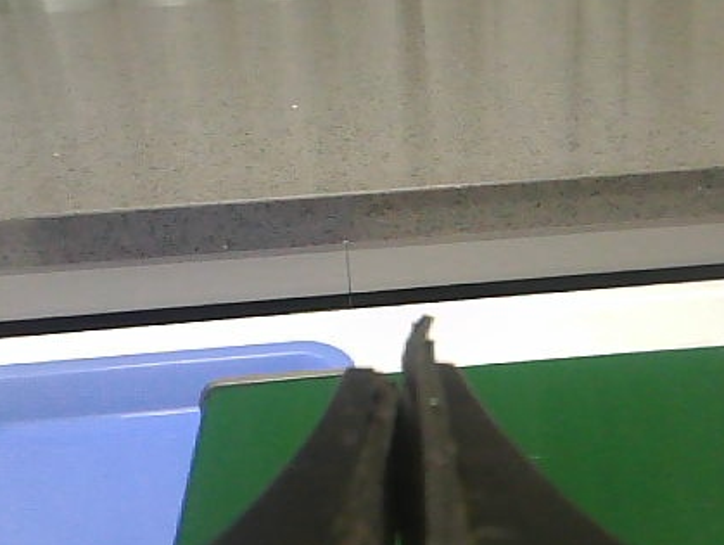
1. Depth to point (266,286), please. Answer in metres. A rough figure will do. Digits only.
0.63
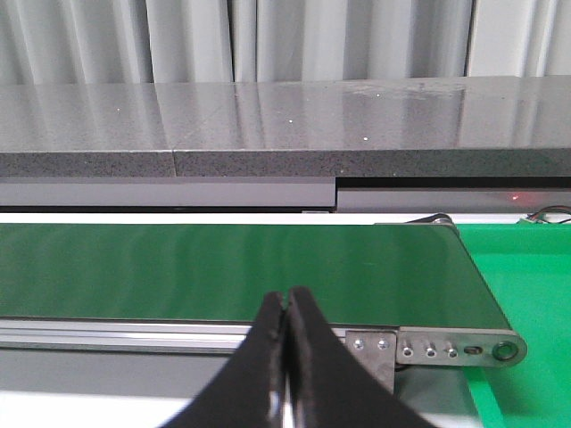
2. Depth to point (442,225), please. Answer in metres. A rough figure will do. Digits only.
0.42
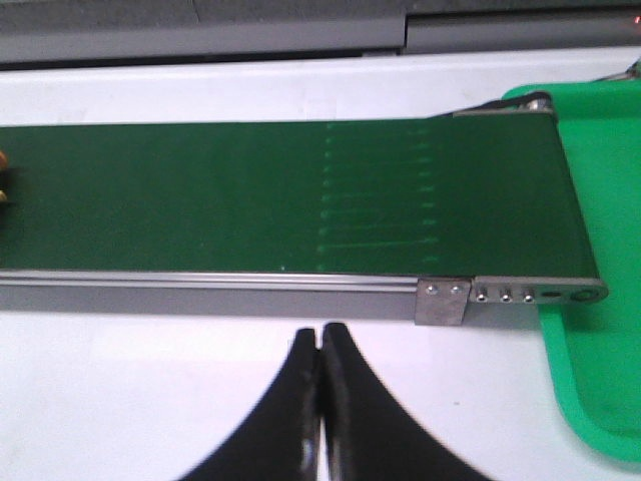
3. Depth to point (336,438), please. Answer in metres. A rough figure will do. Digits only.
0.08
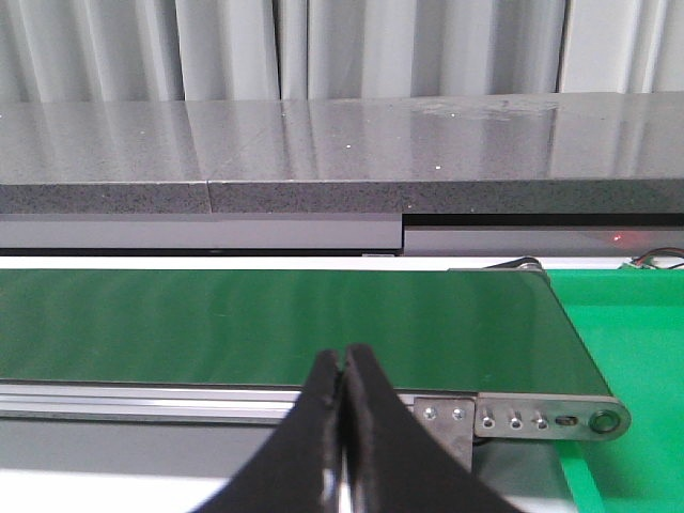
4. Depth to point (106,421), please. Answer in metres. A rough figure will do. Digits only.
0.36
